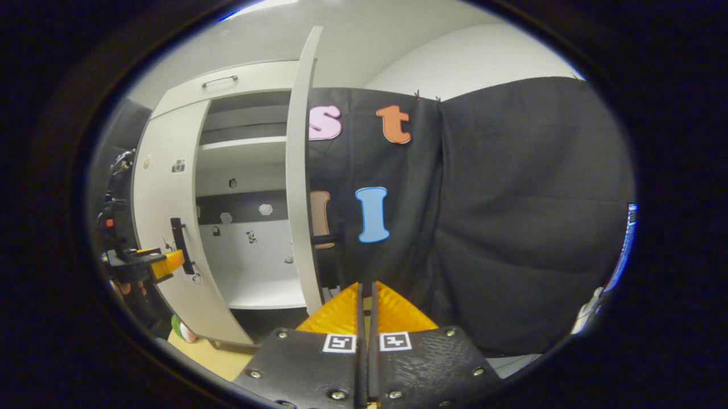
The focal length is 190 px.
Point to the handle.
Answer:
(180, 244)

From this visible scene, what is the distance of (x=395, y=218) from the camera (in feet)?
2.842

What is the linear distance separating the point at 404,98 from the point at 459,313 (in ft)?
4.390

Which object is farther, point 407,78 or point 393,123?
point 407,78

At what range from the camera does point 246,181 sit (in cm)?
56.6

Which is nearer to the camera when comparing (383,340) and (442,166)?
(383,340)

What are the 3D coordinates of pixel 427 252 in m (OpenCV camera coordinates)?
(0.341, 0.271, 0.926)

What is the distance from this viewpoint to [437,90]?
33.94 inches

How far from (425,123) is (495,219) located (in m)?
0.646

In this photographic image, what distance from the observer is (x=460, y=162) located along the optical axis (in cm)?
75.5

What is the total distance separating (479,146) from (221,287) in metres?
1.171

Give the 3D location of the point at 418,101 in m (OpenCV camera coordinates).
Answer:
(0.306, -0.699, 0.841)

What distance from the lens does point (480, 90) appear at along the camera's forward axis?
0.575m

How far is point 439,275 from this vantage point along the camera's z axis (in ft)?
2.868

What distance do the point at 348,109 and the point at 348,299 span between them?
916 millimetres

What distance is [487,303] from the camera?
0.562 metres

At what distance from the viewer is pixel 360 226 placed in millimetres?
829

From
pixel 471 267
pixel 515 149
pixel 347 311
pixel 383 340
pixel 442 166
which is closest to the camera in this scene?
pixel 383 340
